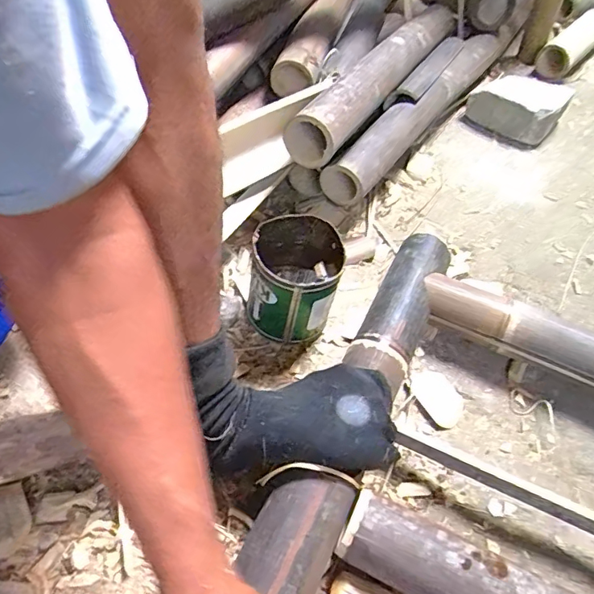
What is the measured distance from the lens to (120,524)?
1.470 ft

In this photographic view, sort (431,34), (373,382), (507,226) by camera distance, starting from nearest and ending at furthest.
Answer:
(373,382)
(507,226)
(431,34)

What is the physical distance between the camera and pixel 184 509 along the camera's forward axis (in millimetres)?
273

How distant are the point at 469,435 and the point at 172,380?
0.376 metres

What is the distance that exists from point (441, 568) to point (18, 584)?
0.354m

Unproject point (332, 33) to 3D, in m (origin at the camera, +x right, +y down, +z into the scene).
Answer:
(0.056, -0.424, 0.799)

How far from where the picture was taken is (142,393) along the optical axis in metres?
0.268

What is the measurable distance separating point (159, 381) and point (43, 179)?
4.64 inches

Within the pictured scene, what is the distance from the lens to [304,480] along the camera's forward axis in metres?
0.424

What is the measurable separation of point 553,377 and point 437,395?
0.457 ft

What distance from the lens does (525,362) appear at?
0.567 m

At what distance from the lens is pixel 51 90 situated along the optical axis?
199mm

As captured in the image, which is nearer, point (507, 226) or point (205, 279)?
point (205, 279)

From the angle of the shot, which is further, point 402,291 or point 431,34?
point 431,34

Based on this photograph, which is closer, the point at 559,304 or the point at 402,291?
the point at 402,291

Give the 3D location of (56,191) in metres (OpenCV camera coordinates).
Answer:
(-0.111, -0.049, 0.229)

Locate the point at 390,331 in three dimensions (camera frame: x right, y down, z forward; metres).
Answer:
(0.098, 0.036, 0.522)

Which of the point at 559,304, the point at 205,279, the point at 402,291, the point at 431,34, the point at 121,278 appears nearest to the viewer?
the point at 121,278

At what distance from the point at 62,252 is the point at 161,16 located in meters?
0.137

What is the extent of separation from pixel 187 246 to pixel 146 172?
0.198ft

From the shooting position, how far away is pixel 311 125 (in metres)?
0.578

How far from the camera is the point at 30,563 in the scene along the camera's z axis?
436mm

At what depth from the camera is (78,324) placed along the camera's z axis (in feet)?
0.853
